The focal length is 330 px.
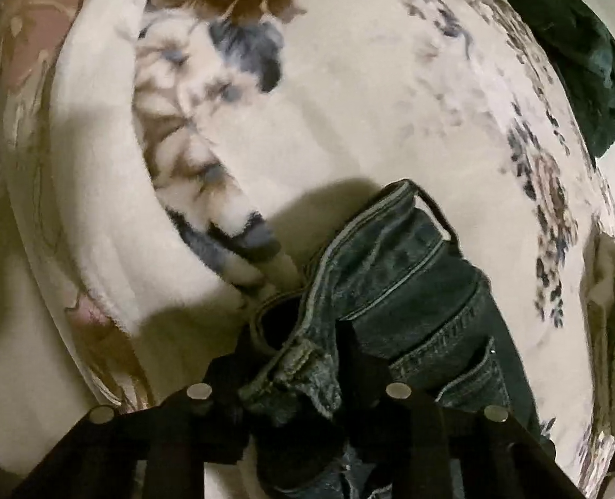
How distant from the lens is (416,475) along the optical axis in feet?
0.17

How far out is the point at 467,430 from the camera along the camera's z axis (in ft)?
0.22

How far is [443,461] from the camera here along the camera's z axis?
53 mm

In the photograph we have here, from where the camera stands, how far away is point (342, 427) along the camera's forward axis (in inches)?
3.33
